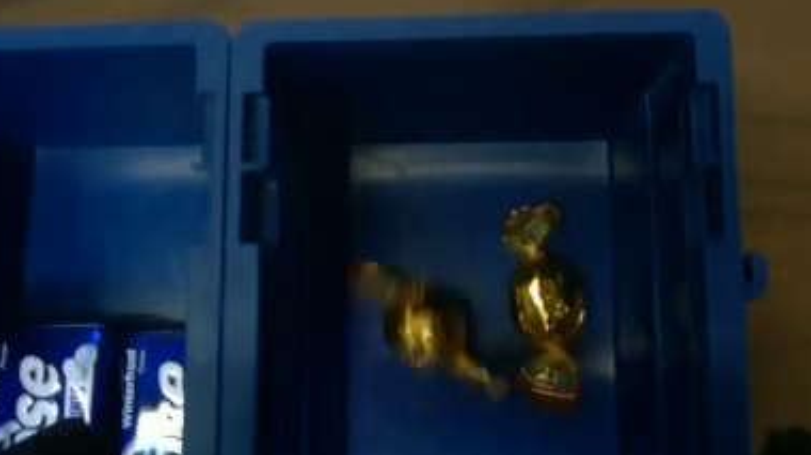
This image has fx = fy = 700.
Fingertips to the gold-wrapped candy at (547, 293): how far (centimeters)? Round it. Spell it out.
ten centimetres
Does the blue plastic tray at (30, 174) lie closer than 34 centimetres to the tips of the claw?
yep
